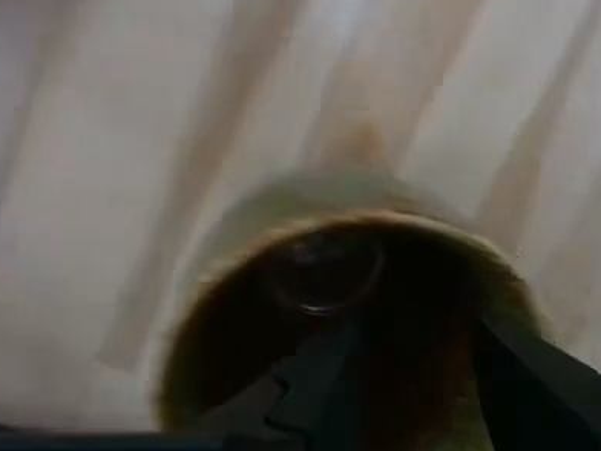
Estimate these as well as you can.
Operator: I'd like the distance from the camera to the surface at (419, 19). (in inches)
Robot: 7.8 in
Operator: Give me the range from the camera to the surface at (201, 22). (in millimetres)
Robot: 195 mm
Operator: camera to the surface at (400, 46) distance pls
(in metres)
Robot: 0.202 m
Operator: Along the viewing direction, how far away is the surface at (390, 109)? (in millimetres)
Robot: 210 mm
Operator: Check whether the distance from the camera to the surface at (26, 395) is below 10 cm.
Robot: nope
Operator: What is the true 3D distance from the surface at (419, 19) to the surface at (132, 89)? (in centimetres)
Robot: 11.6 cm
